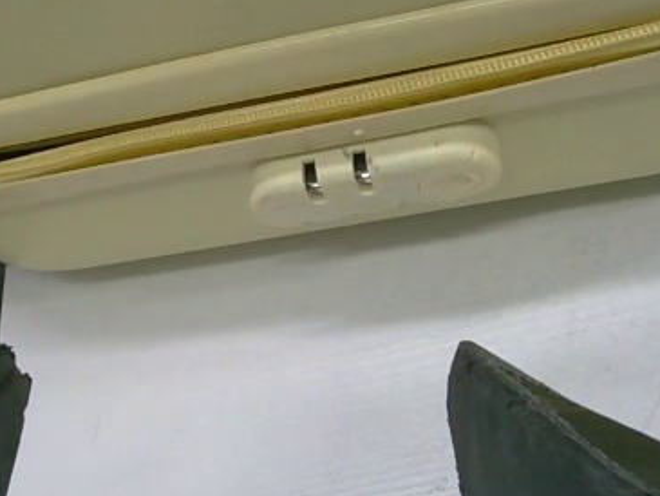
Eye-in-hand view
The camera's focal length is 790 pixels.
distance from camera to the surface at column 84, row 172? roughly 0.251 m
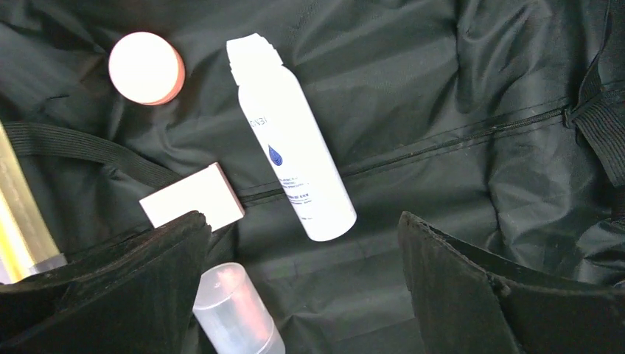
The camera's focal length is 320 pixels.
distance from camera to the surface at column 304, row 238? roughly 0.278 m
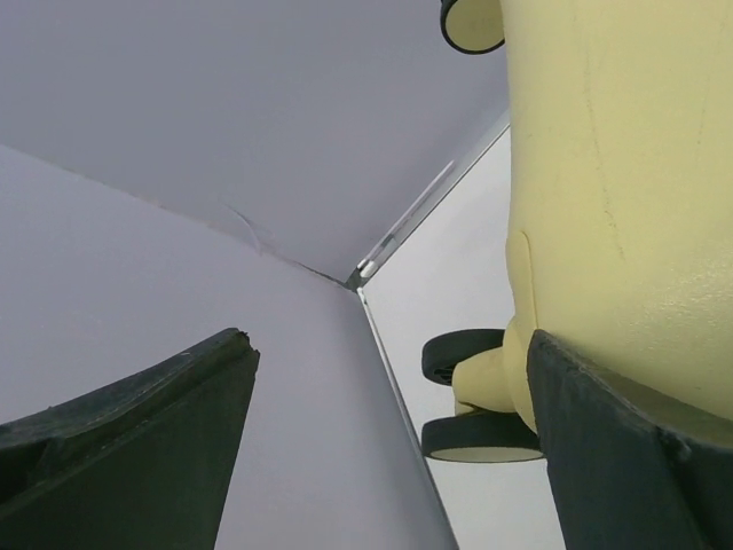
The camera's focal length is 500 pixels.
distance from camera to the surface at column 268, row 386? roughly 0.449 m
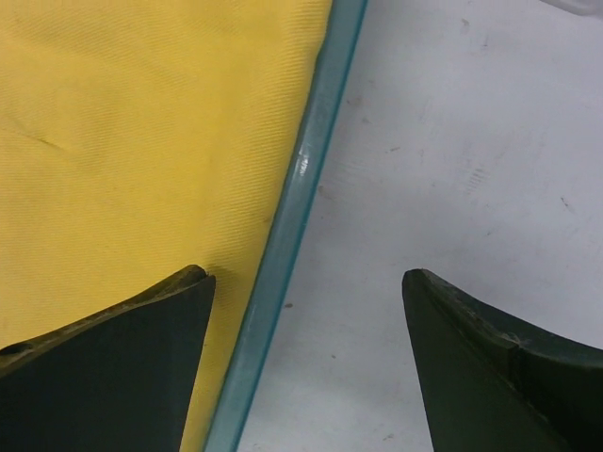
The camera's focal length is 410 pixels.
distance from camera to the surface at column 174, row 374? roughly 0.119 m
